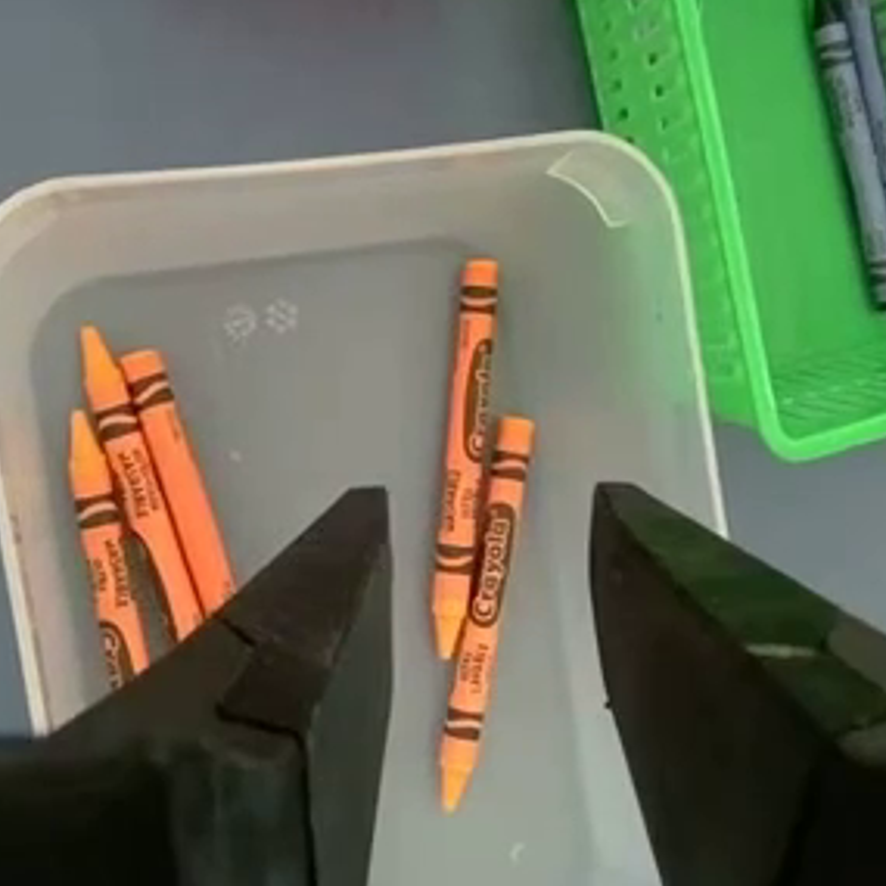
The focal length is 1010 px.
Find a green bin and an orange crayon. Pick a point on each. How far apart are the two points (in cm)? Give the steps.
Green bin: pixel (697, 85), depth ≈ 20.1 cm
Orange crayon: pixel (517, 430), depth ≈ 23.8 cm
Offset across the image ≈ 7.7 cm
Depth offset = 23.8 - 20.1 = 3.7 cm
Distance = sqrt(offset across the image^2 + depth offset^2) = sqrt(7.7^2 + 3.7^2) = 8.5 cm
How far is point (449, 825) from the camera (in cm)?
23.5
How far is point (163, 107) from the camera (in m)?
0.225
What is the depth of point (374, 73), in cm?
24.0
